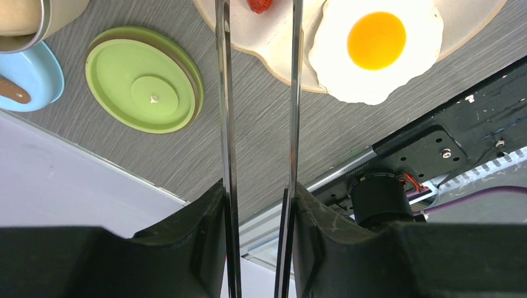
Would it be wrong to say the fried egg at pixel x=375, y=43 is in the left half of the picture?
A. yes
B. no
Answer: A
Suppose the fried egg at pixel x=375, y=43 got nudged directly toward the green lid at pixel x=143, y=78. Would it move to the right or left in the image?
A. right
B. left
Answer: B
Which way, left or right, is the wrong direction to pan the camera to centre the blue lid at pixel x=28, y=74?
A. left
B. right
Answer: B
If a card slides sideways across the lens and the green lid at pixel x=143, y=78 is still visible after the blue lid at pixel x=28, y=74 is hidden, which side did the card come from, left or right?
A. left
B. right
Answer: A
